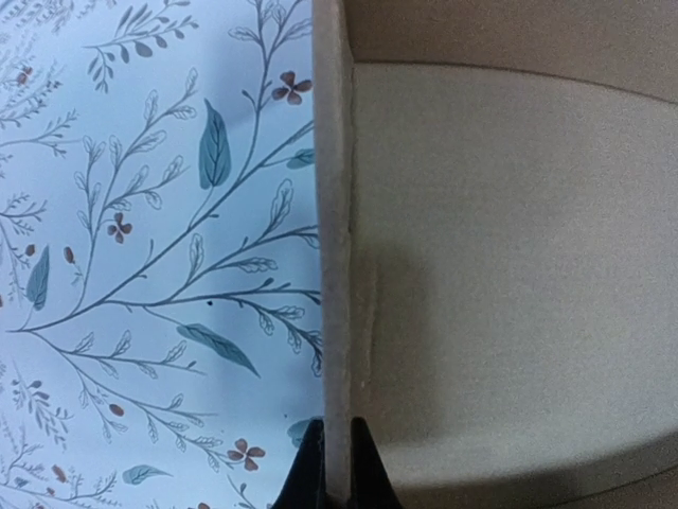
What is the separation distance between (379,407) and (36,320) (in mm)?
165

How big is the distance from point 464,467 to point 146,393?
12.9 cm

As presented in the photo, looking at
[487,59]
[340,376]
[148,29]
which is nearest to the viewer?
[340,376]

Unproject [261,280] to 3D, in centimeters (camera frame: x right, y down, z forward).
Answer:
(-2.6, 1.1, 12.3)

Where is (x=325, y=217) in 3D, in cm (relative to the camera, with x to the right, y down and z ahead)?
(-0.2, -0.6, 6.7)

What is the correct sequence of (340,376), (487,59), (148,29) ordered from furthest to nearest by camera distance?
1. (148,29)
2. (487,59)
3. (340,376)

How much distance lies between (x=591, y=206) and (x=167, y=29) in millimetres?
187

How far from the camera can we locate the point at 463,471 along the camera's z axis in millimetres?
114

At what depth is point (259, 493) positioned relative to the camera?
124 mm

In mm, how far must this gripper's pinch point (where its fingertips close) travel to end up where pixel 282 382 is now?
36

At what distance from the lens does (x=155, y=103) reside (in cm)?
12.7

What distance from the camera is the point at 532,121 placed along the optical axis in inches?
4.34

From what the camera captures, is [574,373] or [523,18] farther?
[574,373]

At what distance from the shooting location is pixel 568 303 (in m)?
0.110

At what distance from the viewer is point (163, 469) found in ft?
0.419

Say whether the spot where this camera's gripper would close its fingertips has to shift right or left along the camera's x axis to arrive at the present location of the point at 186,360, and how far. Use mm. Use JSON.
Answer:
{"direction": "left", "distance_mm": 57}

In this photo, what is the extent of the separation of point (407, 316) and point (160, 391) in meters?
0.102

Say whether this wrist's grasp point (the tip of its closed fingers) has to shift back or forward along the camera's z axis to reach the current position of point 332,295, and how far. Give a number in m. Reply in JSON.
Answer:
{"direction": "back", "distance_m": 0.026}

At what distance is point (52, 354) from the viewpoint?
13.3 centimetres

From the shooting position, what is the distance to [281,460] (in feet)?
0.403

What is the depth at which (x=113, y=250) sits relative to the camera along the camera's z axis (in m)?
0.129

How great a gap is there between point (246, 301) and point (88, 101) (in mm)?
120

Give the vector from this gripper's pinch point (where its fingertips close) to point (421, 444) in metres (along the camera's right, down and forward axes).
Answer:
(0.030, 0.018, 0.022)

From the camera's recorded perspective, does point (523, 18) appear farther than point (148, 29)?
No

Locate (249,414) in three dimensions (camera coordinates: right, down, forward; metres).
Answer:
(-0.032, 0.062, 0.124)

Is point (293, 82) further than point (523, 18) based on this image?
Yes

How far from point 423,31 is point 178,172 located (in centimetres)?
9.9
